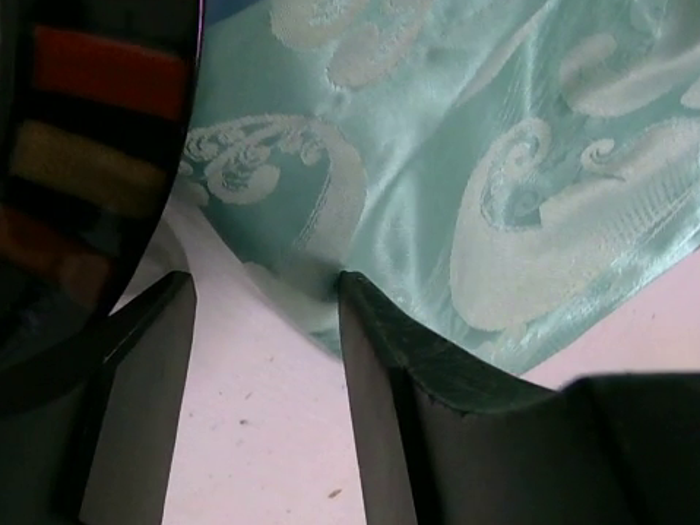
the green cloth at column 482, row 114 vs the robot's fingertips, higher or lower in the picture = higher
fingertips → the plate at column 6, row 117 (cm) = 7.4
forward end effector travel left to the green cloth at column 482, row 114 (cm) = 4.4
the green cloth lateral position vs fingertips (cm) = 6.3 to the right
